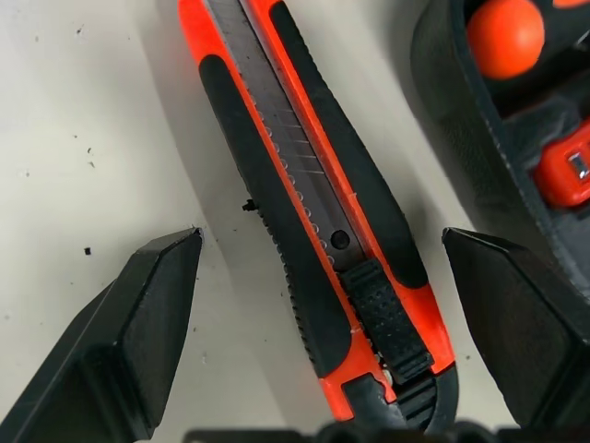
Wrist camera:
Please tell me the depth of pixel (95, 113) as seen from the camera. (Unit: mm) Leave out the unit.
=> 99
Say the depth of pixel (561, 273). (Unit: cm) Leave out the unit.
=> 8.6
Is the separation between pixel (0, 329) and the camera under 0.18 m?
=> Yes.
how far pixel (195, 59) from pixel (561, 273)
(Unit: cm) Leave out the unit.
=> 10.8
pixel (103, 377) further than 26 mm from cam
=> Yes.
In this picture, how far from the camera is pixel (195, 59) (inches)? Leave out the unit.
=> 3.9
